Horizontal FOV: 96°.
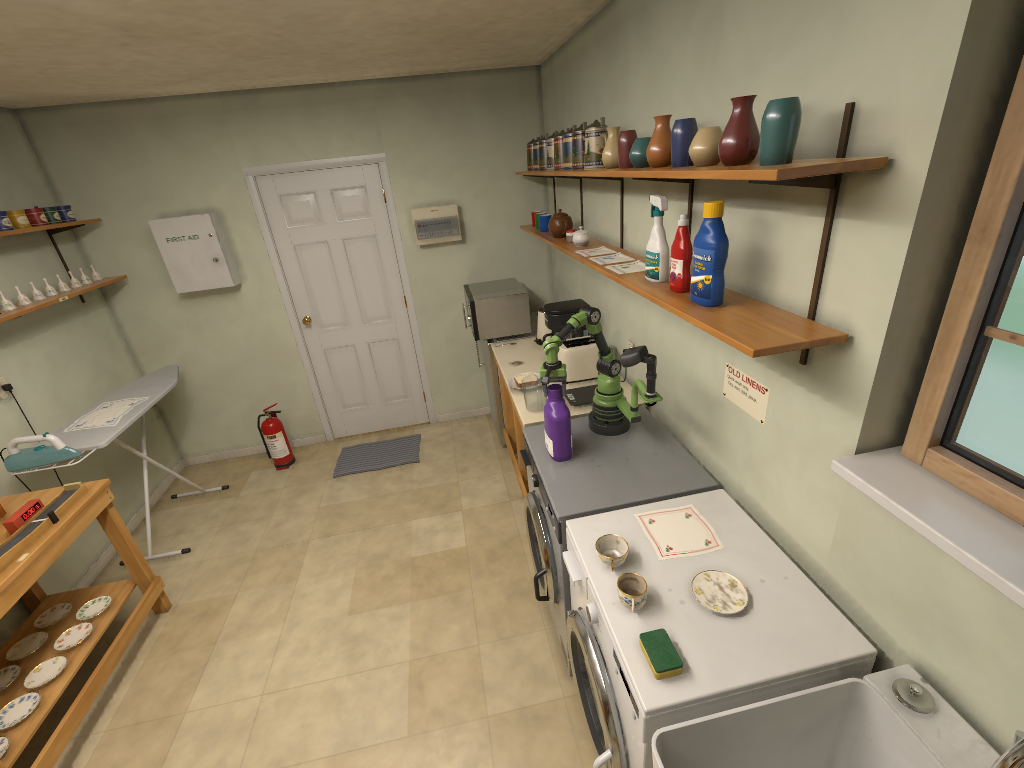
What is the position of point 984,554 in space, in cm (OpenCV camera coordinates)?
(80.4, 29.0, 79.3)

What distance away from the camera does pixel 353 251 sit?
10.792 feet

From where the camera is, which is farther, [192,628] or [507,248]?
[507,248]

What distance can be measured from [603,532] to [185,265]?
3.08 meters

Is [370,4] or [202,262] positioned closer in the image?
[370,4]

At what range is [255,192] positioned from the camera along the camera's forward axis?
3023 mm

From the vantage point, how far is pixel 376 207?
10.489 ft

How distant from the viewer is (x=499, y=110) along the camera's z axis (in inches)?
121.10

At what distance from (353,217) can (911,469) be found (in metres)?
3.23

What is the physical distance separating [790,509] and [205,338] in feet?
12.01

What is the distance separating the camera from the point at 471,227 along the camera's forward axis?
3344 mm

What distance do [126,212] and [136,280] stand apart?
0.43 meters

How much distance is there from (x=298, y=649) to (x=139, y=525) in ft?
5.80

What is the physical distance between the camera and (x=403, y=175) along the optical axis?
3.13 metres

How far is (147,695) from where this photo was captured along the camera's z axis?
2005 millimetres

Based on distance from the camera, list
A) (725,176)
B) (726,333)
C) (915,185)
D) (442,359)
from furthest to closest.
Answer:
(442,359) > (726,333) > (725,176) > (915,185)

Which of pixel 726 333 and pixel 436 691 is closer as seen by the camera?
pixel 726 333

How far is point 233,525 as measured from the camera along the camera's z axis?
297.4 centimetres

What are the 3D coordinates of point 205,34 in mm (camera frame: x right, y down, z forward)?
(-1165, -1328, 1772)

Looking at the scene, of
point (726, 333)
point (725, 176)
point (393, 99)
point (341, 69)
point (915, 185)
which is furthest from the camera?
point (393, 99)

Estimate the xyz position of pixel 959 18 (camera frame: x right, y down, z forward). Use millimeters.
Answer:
(704, -575, 734)

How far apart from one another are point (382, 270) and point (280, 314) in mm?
796

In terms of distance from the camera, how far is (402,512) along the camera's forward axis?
292.7cm
